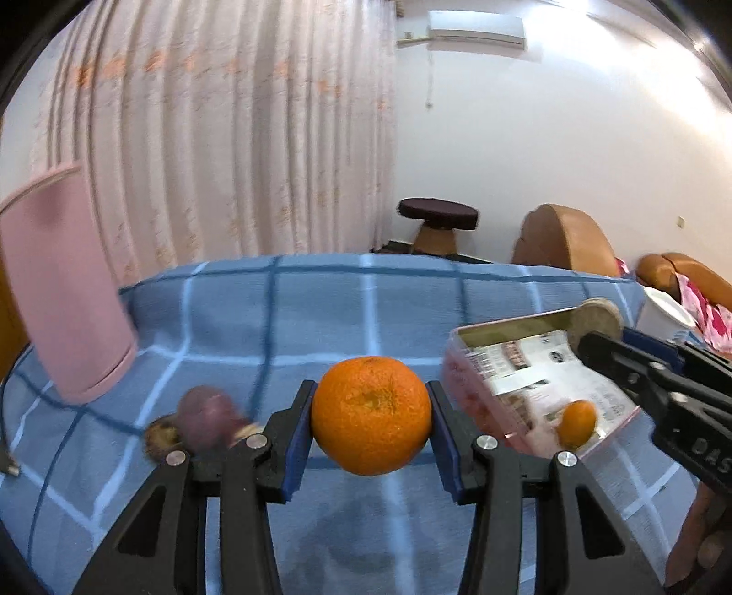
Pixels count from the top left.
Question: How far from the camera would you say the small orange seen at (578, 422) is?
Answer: Depth: 0.16 m.

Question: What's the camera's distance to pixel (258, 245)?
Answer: Roughly 1.27 m from the viewpoint.

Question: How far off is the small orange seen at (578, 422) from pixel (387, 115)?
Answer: About 2.43 m, straight-line.

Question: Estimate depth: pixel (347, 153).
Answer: Around 1.69 m.

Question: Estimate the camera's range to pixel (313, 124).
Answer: Somewhere near 1.24 m.

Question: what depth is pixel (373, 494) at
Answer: 0.15 m, roughly.

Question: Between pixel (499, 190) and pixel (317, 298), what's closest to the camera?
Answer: Pixel (317, 298) is closer to the camera.

